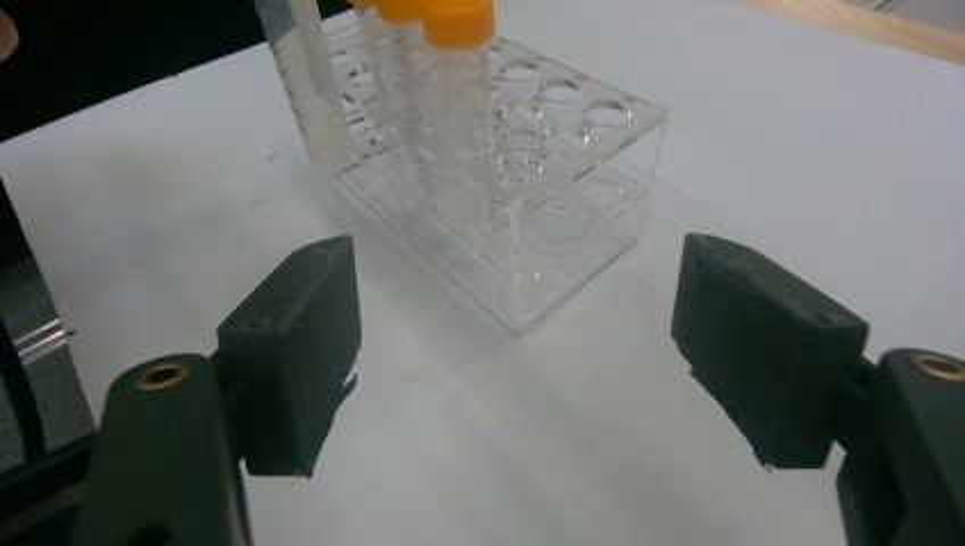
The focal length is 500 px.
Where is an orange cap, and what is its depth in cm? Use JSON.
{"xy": [463, 28], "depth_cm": 13.8}
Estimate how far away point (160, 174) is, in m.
0.299
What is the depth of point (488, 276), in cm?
22.2
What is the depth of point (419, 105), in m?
0.179
